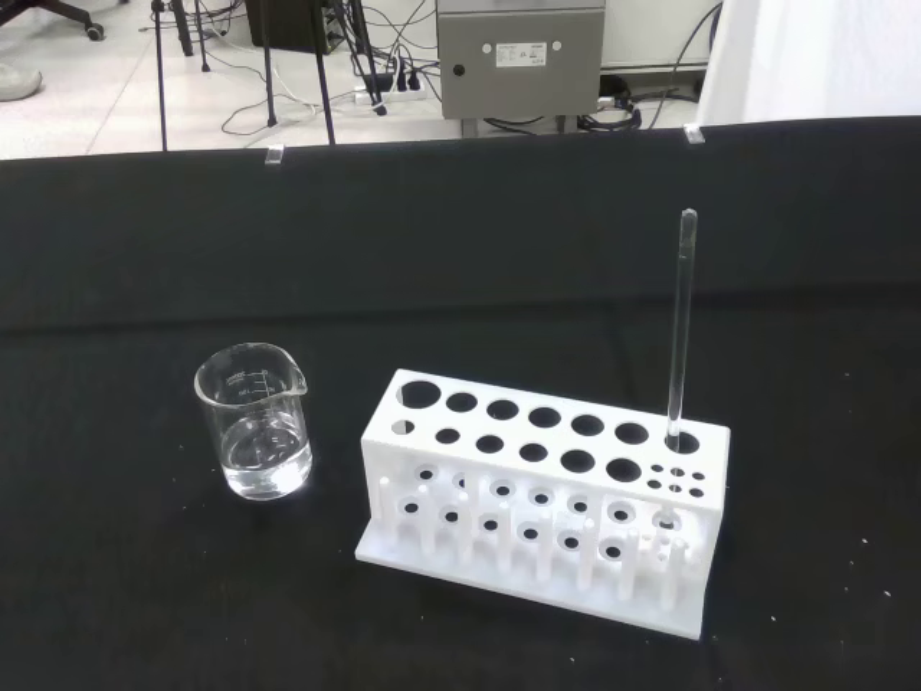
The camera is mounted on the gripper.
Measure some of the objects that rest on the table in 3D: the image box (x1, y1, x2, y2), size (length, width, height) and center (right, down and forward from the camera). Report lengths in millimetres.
glass beaker: [194, 343, 312, 501], [68, 68, 96], [-144, 58, 636] mm

